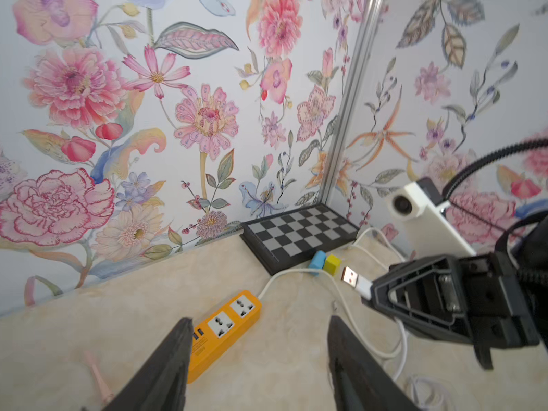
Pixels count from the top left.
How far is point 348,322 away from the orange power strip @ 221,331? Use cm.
24.8 cm
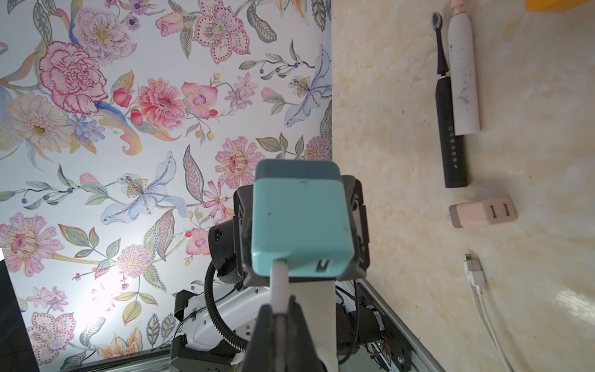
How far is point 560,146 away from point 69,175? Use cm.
94.3 cm
